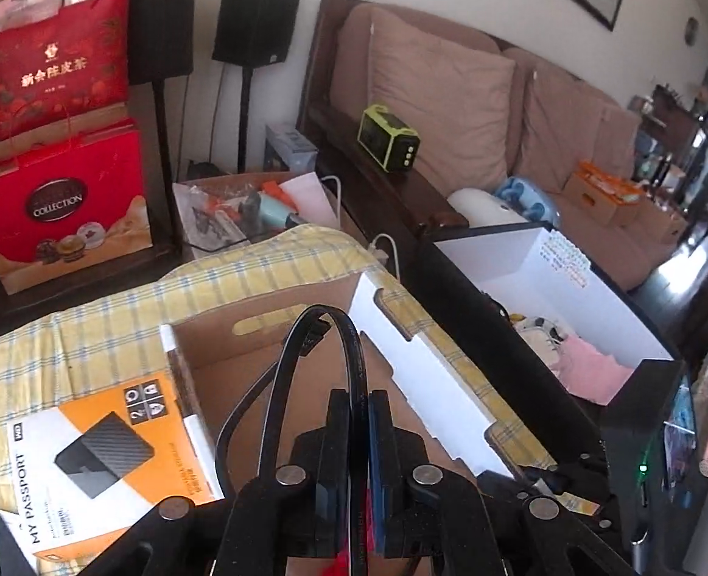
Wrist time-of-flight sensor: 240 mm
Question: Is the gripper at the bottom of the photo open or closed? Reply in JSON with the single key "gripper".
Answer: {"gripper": "closed"}

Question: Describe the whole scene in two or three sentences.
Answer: A black gripper reaches over an open cardboard box on a table with a yellow checked cloth, next to an orange and white My Passport box. Behind it are red gift packages, black speakers on stands and a box of assorted items. To the right, a large black box with a white interior sits near a brown sofa with cushions.

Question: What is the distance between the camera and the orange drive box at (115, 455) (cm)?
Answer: about 18.9 cm

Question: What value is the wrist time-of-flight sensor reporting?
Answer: 240 mm

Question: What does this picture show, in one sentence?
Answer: It shows a living room seen from above a black gripper, with boxes on a cloth-covered table and a brown cushioned sofa behind.

